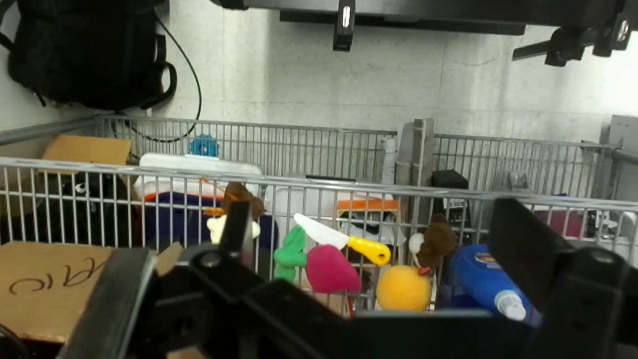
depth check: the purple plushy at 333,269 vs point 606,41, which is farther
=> The purple plushy at 333,269.
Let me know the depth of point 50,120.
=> Roughly 104.4 centimeters.
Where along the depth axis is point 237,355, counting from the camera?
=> Roughly 10.8 centimeters.
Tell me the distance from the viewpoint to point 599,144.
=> Roughly 115.8 centimeters.
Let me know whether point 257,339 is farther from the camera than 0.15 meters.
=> No.
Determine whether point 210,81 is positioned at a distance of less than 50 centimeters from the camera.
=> No.
